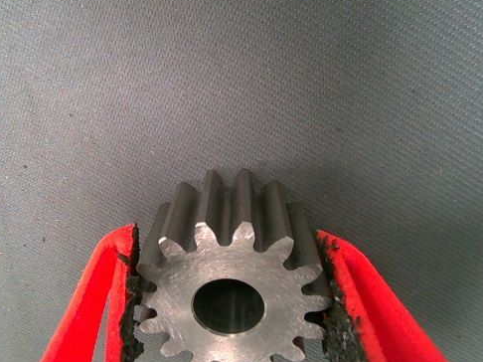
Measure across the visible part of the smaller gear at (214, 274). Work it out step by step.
Physical span ≈ 3.5 cm
Opposite edges: (146, 278), (321, 270)
Span in pixels = √((321 − 146)² + (278 − 270)²) = 175 px
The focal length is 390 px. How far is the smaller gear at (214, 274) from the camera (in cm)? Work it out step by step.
Distance from the camera = focal length × physical span / span in pixels = 390 × 3.5 / 175 = 7.8 cm
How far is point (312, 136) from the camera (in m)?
0.09
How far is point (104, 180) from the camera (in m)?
0.10
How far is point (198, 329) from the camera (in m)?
0.08
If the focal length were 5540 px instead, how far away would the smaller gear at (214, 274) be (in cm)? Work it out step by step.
Distance from the camera = focal length × physical span / span in pixels = 5540 × 3.5 / 175 = 110.8 cm
